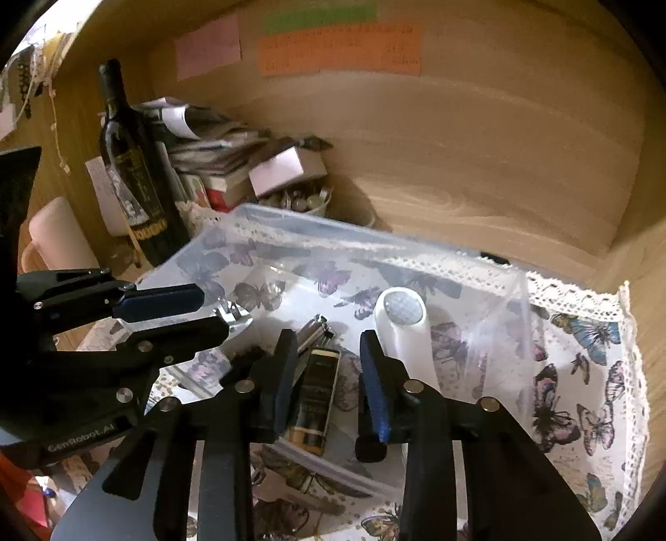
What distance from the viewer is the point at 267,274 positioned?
0.884ft

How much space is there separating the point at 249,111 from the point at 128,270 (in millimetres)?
298

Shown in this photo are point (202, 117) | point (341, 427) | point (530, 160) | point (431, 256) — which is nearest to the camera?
point (341, 427)

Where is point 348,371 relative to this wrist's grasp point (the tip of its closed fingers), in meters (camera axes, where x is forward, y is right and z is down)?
(0.056, 0.016, 0.035)

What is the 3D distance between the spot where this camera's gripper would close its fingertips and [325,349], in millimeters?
61

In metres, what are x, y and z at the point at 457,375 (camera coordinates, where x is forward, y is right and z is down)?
(0.173, 0.104, 0.078)

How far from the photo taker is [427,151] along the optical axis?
0.851 ft

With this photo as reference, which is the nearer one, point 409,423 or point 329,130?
point 409,423

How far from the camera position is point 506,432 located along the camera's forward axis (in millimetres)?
51

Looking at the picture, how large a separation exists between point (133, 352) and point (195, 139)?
0.922ft

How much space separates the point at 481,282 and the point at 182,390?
254 mm

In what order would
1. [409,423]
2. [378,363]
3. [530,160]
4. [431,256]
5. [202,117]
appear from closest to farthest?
[409,423], [378,363], [431,256], [530,160], [202,117]

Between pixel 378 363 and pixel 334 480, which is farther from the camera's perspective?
pixel 334 480

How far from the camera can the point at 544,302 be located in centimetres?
20.7

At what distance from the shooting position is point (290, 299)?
244 millimetres

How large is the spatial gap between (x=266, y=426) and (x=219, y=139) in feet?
1.039

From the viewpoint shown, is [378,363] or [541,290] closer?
[378,363]

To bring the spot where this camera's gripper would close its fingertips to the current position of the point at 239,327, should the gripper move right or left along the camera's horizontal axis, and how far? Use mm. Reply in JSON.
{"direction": "left", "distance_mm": 66}

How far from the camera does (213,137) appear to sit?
274mm

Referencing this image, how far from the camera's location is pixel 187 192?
286 mm

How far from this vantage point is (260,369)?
0.088m

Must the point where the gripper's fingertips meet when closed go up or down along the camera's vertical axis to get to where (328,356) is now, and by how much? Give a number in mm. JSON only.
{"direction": "down", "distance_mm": 22}

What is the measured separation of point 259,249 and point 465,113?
0.939 ft

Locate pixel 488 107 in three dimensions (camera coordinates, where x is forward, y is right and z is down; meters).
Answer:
(0.191, 0.176, -0.182)

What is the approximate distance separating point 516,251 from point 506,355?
0.588 ft

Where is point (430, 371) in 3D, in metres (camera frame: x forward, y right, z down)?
(0.150, 0.068, 0.062)

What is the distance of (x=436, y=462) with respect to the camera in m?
0.046
